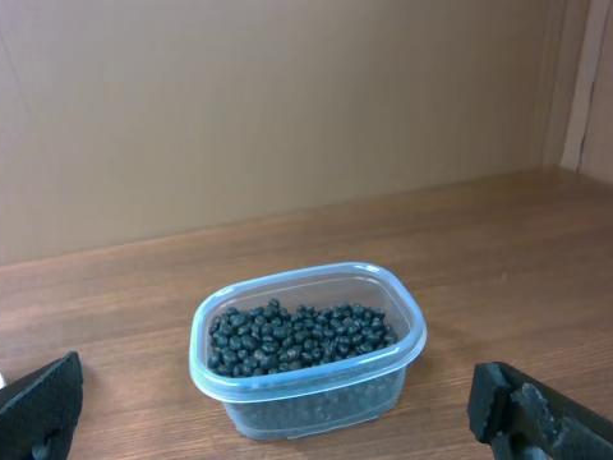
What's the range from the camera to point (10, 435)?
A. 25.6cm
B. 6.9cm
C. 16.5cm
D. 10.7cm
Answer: B. 6.9cm
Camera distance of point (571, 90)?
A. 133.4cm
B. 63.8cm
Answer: B. 63.8cm
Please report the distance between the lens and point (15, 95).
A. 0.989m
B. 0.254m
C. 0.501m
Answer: C. 0.501m
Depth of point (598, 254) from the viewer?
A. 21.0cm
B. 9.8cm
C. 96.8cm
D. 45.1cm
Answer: D. 45.1cm
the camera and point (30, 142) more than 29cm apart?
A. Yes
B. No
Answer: A. Yes
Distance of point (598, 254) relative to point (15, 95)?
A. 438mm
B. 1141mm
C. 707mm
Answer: C. 707mm
